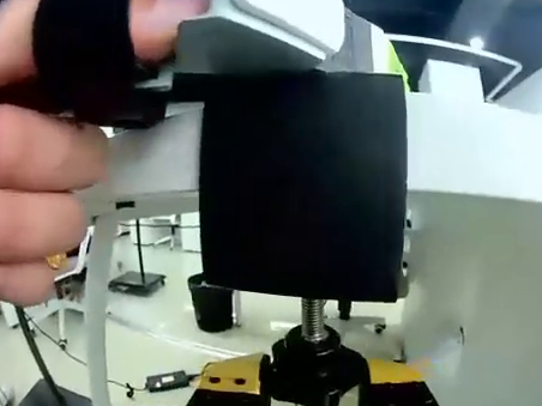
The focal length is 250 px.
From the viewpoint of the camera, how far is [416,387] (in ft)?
0.186

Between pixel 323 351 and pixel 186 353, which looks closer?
pixel 323 351

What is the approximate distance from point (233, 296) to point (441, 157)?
4.941 feet

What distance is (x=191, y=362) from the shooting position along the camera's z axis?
1.000m

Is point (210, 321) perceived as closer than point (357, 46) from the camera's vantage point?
No

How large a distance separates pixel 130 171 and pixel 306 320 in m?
0.081

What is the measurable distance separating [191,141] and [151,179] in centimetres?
1.8

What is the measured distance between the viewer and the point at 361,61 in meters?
0.068

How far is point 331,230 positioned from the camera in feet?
0.180

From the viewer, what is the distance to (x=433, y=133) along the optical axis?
48 mm

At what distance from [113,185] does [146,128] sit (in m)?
0.025

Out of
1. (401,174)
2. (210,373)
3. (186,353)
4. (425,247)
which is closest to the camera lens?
(401,174)

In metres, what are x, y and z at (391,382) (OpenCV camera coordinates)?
(0.039, 0.061, 0.063)

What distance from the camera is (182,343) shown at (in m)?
1.171

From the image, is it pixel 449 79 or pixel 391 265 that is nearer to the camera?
pixel 391 265

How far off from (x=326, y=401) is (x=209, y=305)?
1.407 m

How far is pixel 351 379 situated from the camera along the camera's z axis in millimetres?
76

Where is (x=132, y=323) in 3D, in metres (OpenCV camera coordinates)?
(-0.945, 0.731, 1.335)

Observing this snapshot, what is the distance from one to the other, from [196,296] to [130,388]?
691 millimetres

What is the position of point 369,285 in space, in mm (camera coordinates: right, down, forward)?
(23, 19, 53)

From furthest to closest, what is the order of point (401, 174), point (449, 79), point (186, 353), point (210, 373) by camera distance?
point (449, 79) → point (186, 353) → point (210, 373) → point (401, 174)

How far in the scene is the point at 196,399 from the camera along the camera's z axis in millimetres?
61

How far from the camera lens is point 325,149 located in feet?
0.180
